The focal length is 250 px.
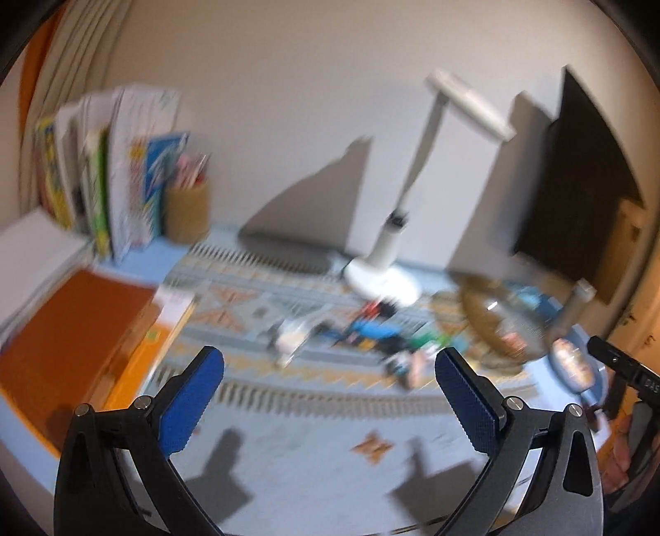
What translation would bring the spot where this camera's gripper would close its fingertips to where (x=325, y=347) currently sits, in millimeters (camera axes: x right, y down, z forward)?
(-2, 62, 202)

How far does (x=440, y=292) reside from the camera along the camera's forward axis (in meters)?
0.557

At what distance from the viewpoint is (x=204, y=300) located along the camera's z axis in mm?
341

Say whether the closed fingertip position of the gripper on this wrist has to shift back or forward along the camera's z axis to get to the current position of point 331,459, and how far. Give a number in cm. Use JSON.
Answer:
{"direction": "forward", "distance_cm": 7.0}

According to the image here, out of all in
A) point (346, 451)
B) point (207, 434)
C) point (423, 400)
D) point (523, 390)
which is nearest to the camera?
point (207, 434)

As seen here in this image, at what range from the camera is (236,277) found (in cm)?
41.0

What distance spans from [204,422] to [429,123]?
0.540 meters

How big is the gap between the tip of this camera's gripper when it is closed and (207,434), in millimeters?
173

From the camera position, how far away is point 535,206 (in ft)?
1.360

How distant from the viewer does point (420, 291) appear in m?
0.534

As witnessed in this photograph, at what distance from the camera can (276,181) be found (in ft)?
1.603

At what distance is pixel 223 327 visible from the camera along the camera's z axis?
310 mm

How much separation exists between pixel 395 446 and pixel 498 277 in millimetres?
626

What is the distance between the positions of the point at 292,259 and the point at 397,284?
0.215 meters

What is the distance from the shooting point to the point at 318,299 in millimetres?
419

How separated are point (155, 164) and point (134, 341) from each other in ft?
1.038

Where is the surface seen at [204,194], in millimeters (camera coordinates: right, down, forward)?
(-229, -151, 416)

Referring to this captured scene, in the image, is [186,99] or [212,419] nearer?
[212,419]

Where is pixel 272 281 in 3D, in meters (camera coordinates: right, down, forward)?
(-0.093, 0.011, 0.428)

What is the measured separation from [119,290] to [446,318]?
1.828 feet

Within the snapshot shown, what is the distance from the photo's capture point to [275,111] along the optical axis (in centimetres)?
41.0

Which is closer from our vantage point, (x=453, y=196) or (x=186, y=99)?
(x=186, y=99)

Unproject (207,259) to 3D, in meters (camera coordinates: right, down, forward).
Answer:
(-0.218, -0.028, 0.427)

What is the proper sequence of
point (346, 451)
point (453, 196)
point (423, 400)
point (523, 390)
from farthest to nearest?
point (453, 196), point (523, 390), point (423, 400), point (346, 451)

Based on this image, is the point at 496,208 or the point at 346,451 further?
the point at 496,208

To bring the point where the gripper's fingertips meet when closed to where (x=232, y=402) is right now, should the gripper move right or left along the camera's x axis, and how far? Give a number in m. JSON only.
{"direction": "left", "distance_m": 0.099}

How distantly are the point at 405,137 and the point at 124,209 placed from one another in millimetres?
548
